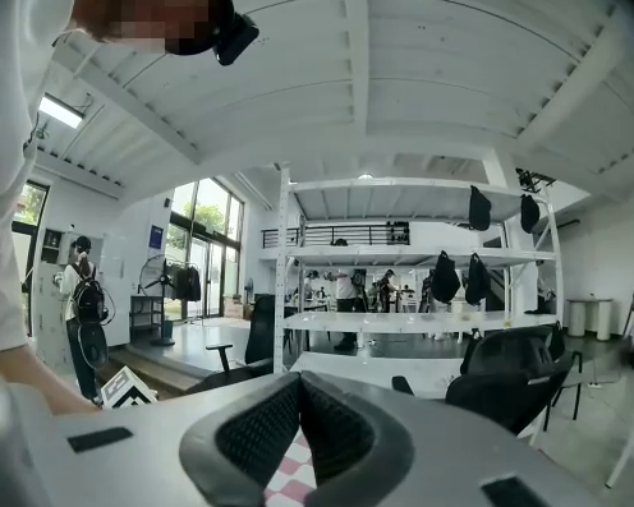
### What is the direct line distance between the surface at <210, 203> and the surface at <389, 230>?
19.4 ft

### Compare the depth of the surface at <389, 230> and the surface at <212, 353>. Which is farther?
the surface at <389, 230>

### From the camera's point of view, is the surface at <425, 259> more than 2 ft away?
yes

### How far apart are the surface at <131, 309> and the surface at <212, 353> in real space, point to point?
5.6 ft

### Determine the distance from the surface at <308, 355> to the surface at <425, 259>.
3.8 ft

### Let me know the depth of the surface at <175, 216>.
12.5 ft

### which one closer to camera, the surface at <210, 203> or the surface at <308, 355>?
the surface at <308, 355>

